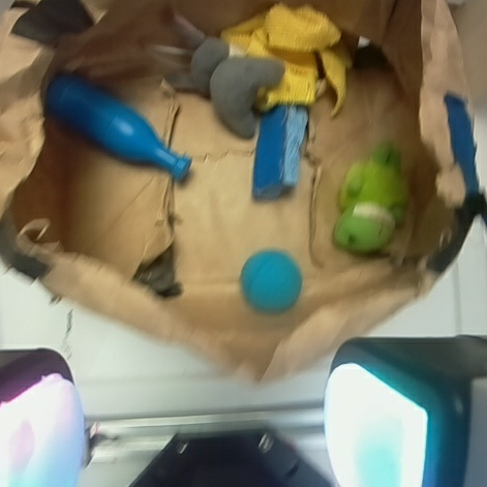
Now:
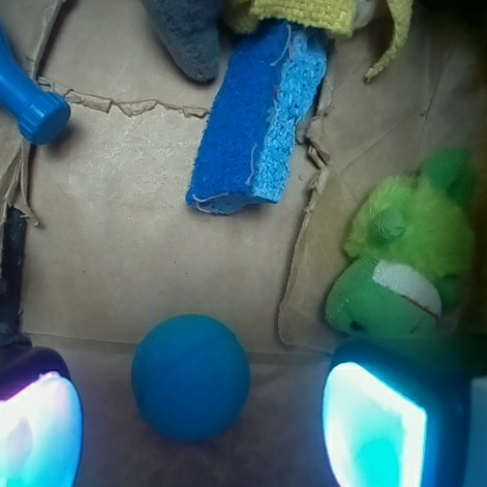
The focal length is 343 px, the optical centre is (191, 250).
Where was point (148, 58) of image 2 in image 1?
[219, 131]
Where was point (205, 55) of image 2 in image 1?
[248, 124]
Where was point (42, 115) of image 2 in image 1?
[182, 167]
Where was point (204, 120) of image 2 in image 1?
[252, 155]
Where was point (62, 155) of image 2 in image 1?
[185, 186]
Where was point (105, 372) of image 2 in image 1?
[225, 293]
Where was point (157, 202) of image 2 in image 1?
[236, 199]
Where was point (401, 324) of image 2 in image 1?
[373, 230]
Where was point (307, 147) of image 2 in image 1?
[308, 157]
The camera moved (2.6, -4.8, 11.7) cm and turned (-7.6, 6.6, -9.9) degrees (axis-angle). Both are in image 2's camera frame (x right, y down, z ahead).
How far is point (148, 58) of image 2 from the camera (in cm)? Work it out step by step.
In image 1: (219, 131)
Lens distortion: small
Without the rotation = (219, 131) rotated by (7.6, -6.6, 9.9) degrees = (205, 82)
Disparity in x = 205 - 148 = 57 px
Pixels from centre = 205 - 191 = 14 px
Depth = (focal length · move right - pixels from centre · move ahead) / disparity = (343 · 2.6 - 14 · 11.7) / 57 = (891.8 - 163.8) / 57 = 728 / 57 = 12.8 cm
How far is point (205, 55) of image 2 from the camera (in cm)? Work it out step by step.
In image 1: (248, 124)
Lens distortion: too large to triangulate
Depth by eye ≈ 11.3 cm
